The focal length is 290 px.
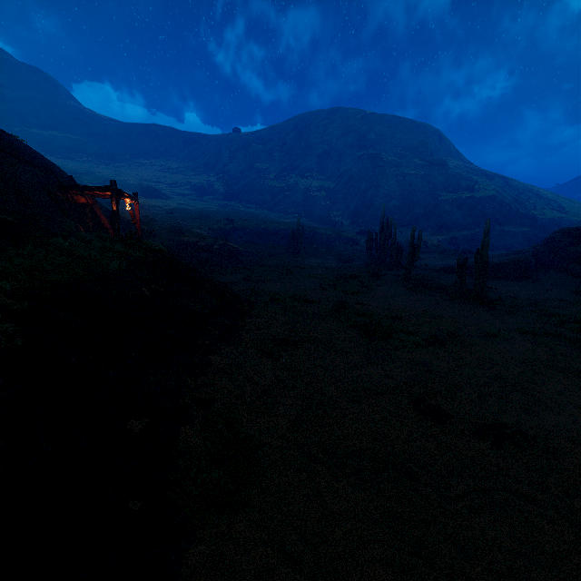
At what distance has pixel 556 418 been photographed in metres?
5.36

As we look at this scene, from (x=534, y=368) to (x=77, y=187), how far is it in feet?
58.8

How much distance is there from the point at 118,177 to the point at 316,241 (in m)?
53.0

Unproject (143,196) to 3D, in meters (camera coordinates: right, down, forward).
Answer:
(-29.56, -18.94, 58.56)

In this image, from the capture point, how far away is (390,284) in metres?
18.1

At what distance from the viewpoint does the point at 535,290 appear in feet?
54.3

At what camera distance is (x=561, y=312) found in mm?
12211

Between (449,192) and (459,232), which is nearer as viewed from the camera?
(459,232)

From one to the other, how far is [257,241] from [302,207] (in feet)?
98.4

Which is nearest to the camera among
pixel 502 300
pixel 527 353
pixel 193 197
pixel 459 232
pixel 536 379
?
pixel 536 379

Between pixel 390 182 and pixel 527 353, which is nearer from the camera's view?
pixel 527 353

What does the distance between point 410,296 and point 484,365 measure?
7.80 meters

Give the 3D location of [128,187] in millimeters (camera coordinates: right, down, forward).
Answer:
(-35229, -22401, 63156)

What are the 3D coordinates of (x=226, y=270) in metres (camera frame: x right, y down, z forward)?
(-4.68, -1.49, 21.23)

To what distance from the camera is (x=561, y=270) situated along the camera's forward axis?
67.6 feet

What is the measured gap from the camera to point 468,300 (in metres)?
14.2

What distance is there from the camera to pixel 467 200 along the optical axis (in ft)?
172

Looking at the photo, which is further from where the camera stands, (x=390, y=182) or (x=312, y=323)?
(x=390, y=182)

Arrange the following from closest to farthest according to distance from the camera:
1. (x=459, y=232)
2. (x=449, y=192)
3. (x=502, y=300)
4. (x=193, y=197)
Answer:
(x=502, y=300) < (x=459, y=232) < (x=449, y=192) < (x=193, y=197)

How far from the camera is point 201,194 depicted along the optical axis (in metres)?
74.8

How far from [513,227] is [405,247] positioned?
23073mm

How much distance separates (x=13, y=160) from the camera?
11.5 meters

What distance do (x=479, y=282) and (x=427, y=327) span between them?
5906 millimetres
